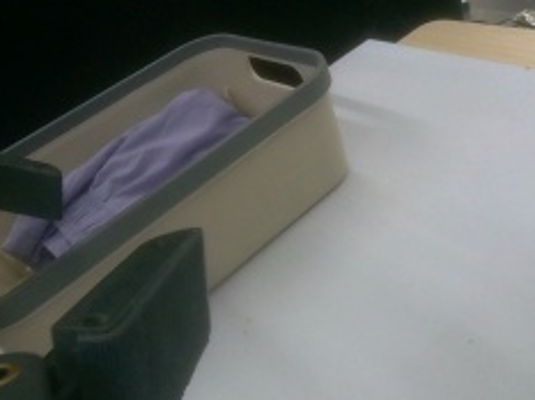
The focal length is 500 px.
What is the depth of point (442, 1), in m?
1.36
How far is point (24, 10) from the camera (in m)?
0.91
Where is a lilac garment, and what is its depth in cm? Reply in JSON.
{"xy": [171, 136], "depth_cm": 42.7}
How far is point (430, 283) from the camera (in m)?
0.29
